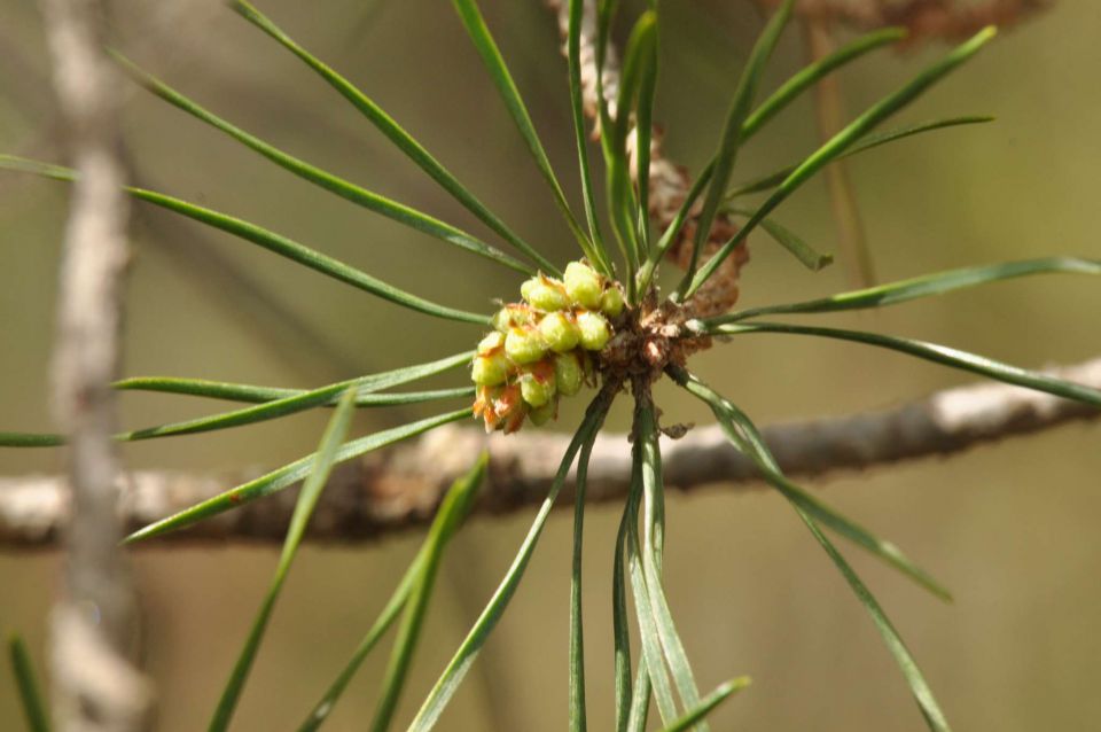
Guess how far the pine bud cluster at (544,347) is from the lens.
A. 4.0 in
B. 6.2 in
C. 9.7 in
A.
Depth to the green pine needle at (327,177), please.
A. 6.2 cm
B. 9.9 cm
B.
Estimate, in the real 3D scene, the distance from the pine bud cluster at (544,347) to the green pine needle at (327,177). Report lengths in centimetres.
2.1 cm
